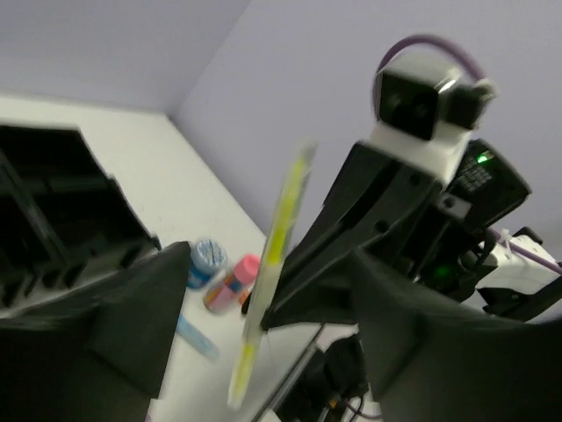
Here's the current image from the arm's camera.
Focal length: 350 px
Prompt: Find: distance between gripper tips and the light blue marker located at column 196, row 338.
Response: 42.7cm

